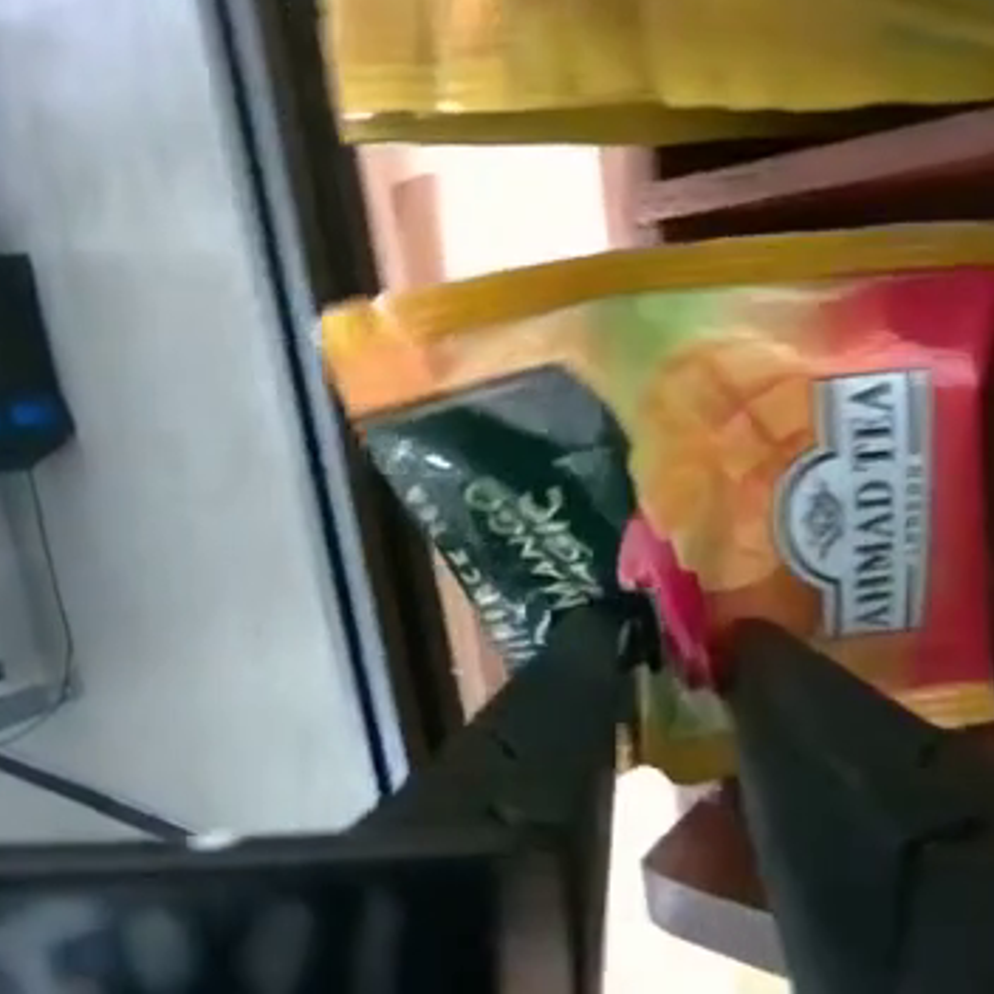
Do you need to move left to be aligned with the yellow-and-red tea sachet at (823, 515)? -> No
